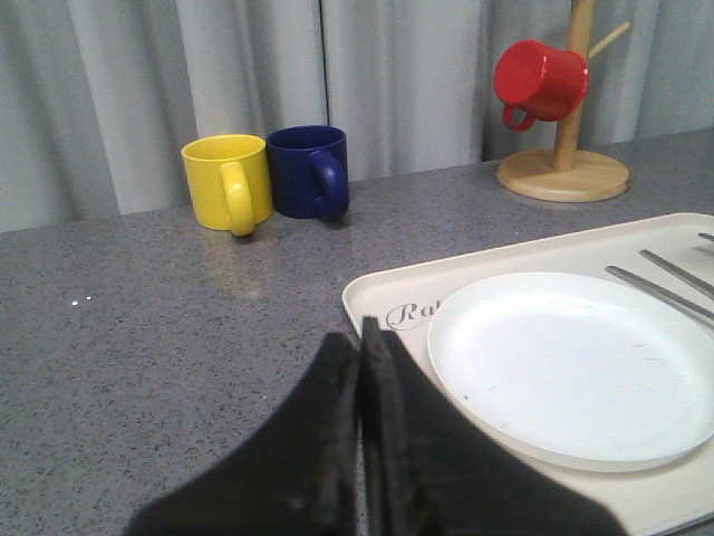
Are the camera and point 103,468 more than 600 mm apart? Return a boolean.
False
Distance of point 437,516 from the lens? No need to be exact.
56 mm.
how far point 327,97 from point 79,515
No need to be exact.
486 mm.
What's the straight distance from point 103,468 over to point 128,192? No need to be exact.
378 mm.
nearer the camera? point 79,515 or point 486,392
Point 79,515.
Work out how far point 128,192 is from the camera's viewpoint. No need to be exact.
628 mm.
